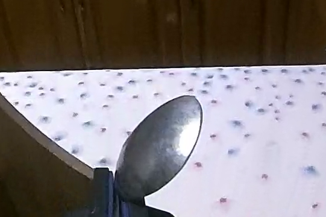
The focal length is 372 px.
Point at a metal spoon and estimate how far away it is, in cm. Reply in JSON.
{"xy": [167, 143], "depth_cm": 11.3}
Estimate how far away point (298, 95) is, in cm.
38.1
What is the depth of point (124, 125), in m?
0.39
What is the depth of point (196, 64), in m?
1.24
